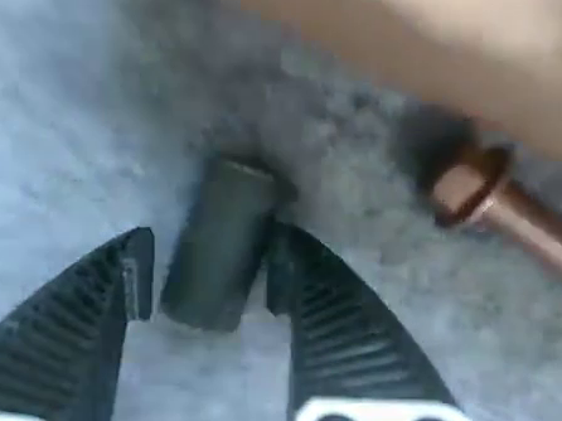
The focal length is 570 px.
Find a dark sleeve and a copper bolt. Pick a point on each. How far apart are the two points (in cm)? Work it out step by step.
Dark sleeve: at (223, 211), depth ≈ 12.5 cm
Copper bolt: at (503, 206), depth ≈ 11.8 cm
Difference in the image plane ≈ 5.8 cm
Depth difference = 12.5 − 11.8 = 0.7 cm
Straight-line distance = √(difference in the image plane² + depth difference²) = √(5.8² + 0.7²) = 5.8 cm
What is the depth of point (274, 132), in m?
0.133
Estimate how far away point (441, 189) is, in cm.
12.1
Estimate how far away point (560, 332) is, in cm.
11.9
